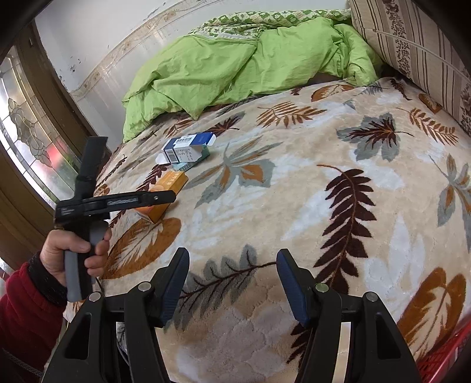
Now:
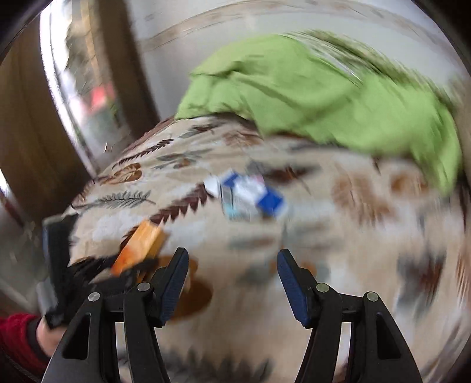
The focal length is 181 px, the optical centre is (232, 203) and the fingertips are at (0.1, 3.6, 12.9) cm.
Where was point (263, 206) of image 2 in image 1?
[199, 145]
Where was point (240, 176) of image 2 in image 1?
[176, 138]
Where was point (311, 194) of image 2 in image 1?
[239, 129]
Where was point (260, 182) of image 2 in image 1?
[193, 134]
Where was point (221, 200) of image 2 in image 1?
[170, 164]
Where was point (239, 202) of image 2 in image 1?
[181, 153]
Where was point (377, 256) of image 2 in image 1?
[314, 136]
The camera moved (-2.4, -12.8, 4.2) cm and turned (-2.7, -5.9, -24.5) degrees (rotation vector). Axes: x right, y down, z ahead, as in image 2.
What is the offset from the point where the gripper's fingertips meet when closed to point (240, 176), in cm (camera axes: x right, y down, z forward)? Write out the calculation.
Same point in image 1: (176, 138)
Lens distortion: too large to triangulate
Estimated depth ≈ 28.9 cm
Right of the camera = (x − centre x) × depth / focal length = (240 − 232) × 28.9 / 181 = 1.3 cm
Down from the camera = (y − centre y) × depth / focal length = (176 − 203) × 28.9 / 181 = -4.3 cm
Offset = (right, down, depth) − fingertips = (1.3, -4.3, 28.9) − (0.1, 3.6, 12.9) = (1.2, -7.9, 16.0) cm
If I closed now, would that point be between the fingertips? no
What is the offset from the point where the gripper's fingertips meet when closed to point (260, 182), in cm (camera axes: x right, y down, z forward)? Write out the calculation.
Same point in image 1: (193, 134)
Lens distortion: too large to triangulate
Estimated depth ≈ 33.0 cm
Right of the camera = (x − centre x) × depth / focal length = (260 − 232) × 33.0 / 181 = 5.1 cm
Down from the camera = (y − centre y) × depth / focal length = (182 − 203) × 33.0 / 181 = -3.8 cm
Offset = (right, down, depth) − fingertips = (5.1, -3.8, 33.0) − (0.1, 3.6, 12.9) = (5.0, -7.4, 20.1) cm
If I closed now, would that point be between the fingertips? no
